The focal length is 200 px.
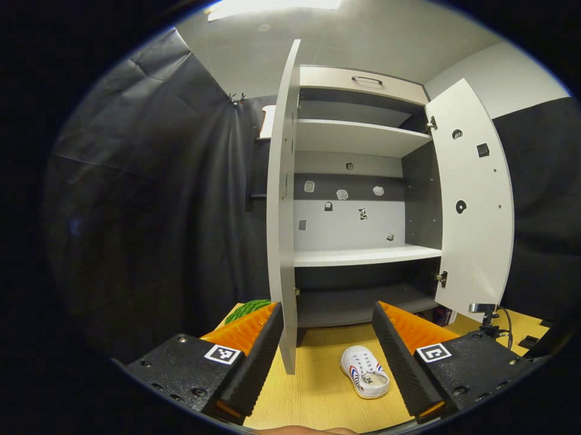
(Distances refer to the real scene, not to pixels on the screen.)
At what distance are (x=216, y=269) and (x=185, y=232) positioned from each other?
0.813 feet

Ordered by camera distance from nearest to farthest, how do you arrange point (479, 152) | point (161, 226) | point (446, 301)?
point (479, 152), point (446, 301), point (161, 226)

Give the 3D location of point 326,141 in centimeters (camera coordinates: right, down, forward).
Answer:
(11.7, -30.3, 62.2)

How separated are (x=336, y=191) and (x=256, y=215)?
1.396ft

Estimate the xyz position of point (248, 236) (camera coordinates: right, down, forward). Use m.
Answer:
(-0.211, 0.106, 0.943)

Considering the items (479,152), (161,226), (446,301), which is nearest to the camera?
(479,152)

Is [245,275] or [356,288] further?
[245,275]

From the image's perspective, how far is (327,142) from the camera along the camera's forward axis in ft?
2.056

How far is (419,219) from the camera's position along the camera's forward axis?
0.587 m

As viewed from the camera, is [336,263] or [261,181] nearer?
[336,263]

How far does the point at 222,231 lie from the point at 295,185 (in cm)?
44.0

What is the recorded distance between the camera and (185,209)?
680 mm

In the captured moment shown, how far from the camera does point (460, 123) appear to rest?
1.014ft

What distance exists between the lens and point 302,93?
541mm

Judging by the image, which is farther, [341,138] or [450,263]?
[341,138]

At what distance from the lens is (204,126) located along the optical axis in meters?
0.780

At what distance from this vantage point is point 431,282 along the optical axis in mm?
471

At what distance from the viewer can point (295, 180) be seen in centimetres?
71.5

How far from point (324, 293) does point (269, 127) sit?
38.74 inches

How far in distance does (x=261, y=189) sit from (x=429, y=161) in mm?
767

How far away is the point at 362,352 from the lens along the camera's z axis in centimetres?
36.5

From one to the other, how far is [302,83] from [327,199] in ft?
1.627

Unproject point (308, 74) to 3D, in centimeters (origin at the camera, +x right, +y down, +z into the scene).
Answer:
(2.9, -56.8, 49.5)
